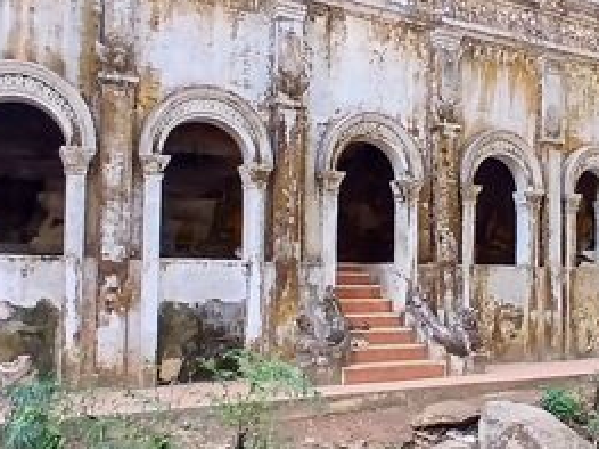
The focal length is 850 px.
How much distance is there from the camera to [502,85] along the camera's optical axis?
12.1 meters

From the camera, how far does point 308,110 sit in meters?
10.6

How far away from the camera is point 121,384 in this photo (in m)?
9.32

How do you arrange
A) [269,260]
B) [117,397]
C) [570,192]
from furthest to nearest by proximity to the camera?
[570,192] → [269,260] → [117,397]

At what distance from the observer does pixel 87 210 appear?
370 inches

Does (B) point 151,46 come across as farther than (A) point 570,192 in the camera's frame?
No

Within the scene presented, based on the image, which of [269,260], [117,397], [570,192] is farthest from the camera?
[570,192]

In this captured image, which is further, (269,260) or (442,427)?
(269,260)

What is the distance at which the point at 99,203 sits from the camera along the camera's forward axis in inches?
371

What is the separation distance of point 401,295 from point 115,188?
3.96m

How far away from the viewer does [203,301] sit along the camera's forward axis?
391 inches

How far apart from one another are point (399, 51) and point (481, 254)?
4.14 m

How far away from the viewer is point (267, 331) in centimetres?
1010

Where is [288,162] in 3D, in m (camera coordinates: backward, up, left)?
(-10.32, 0.73, 0.10)

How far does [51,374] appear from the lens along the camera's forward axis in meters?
9.09

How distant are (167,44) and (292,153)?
185 cm

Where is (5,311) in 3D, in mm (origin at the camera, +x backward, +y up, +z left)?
(-9022, -868, 2850)

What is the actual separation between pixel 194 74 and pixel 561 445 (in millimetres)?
5717

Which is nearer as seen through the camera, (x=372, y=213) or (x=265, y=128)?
(x=265, y=128)

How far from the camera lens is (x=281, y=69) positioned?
10.4 m

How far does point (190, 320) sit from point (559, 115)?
6359mm

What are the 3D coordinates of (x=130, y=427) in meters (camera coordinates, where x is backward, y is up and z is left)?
(-6.27, -1.44, 1.16)

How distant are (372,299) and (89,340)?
3777 millimetres
